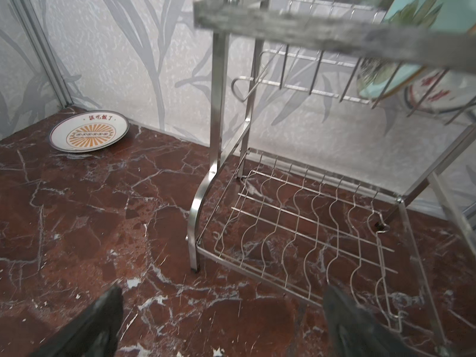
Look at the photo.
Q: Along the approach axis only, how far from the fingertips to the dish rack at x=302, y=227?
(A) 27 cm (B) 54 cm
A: (A) 27 cm
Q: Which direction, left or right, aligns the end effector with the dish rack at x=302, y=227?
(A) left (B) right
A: (B) right
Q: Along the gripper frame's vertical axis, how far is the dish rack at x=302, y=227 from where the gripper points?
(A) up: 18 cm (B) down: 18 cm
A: (B) down: 18 cm
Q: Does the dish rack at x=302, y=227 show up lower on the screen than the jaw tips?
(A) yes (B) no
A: (B) no
